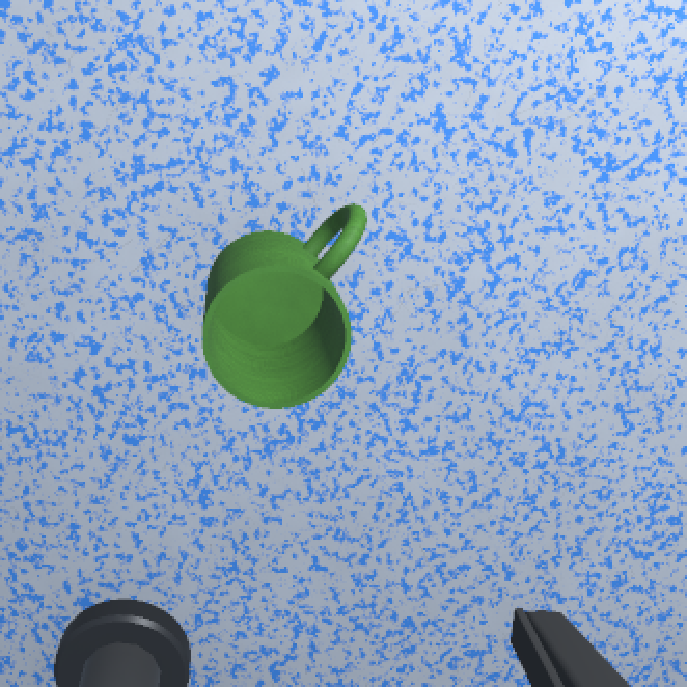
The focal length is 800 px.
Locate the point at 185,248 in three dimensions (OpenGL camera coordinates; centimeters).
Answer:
(-9.2, 5.5, -45.9)

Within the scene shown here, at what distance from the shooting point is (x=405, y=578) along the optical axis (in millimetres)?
546

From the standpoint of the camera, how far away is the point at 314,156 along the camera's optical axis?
0.455 meters

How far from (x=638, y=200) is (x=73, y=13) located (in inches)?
13.17

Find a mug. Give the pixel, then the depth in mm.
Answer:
[281,312], 475 mm

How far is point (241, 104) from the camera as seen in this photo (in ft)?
1.445

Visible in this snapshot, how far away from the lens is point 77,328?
46.4cm

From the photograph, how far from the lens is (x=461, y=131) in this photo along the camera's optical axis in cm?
46.3

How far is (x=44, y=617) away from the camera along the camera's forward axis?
0.519 m

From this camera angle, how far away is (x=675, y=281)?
0.508 metres

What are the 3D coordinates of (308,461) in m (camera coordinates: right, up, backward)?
(-0.023, -0.075, -0.511)

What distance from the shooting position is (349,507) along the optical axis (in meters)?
0.524
